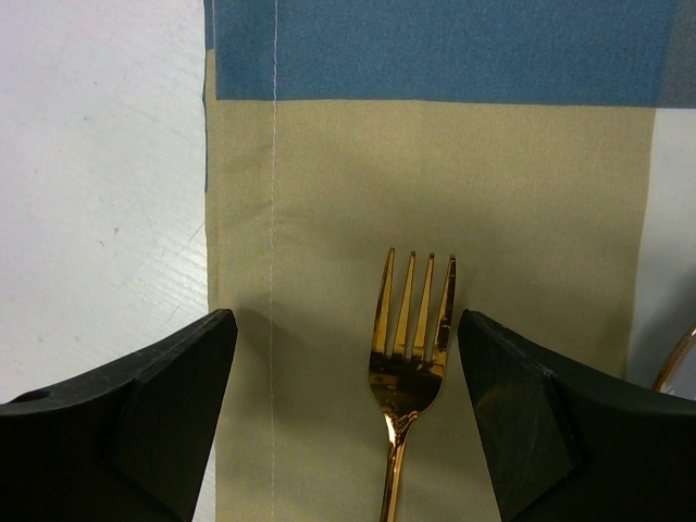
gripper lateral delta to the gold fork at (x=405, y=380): 0.9 in to the right.
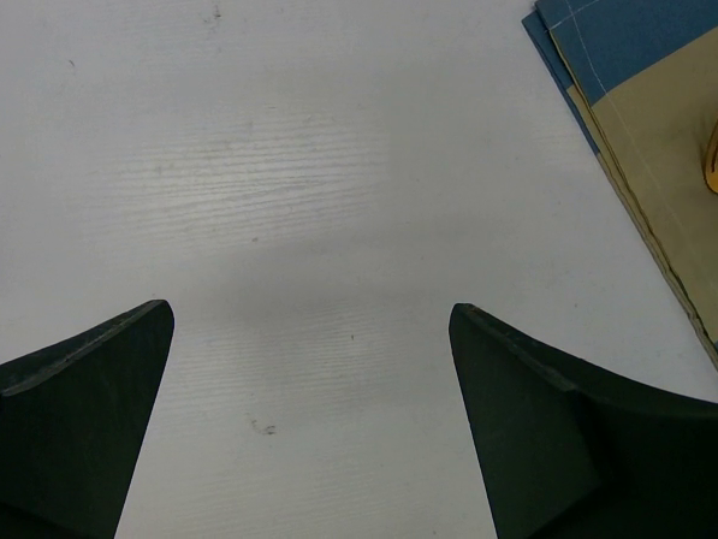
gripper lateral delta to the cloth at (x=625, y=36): 8.2 in to the right.
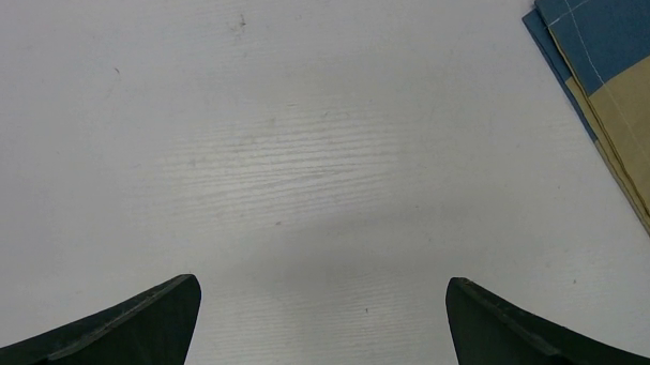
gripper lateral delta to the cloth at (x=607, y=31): 7.9 in to the right.
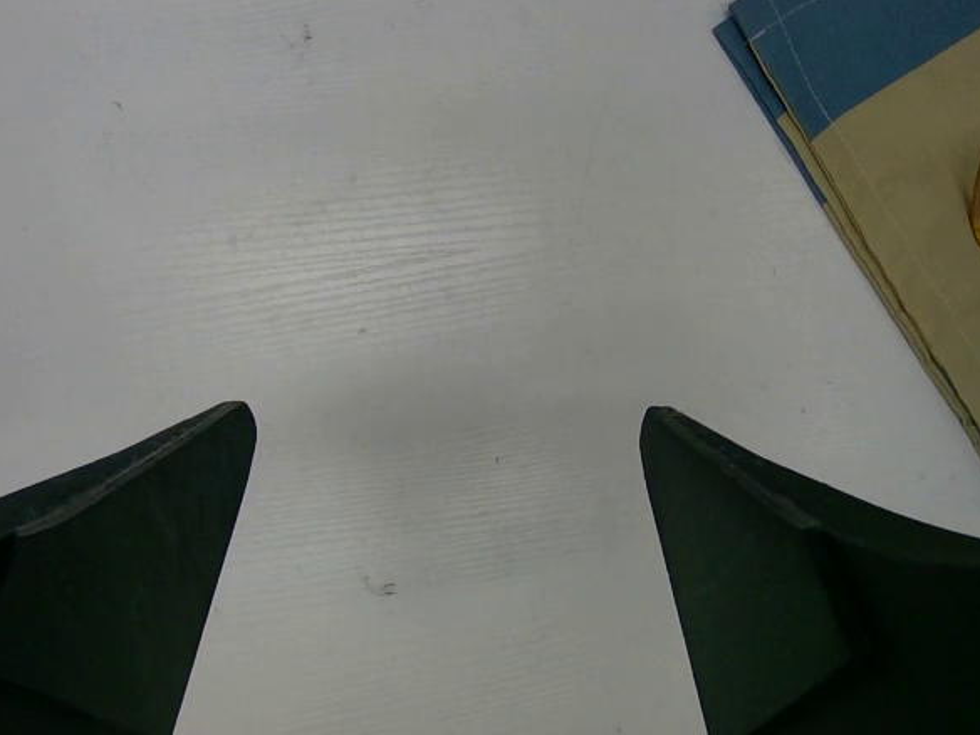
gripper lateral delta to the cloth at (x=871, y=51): 8.2 in to the right.
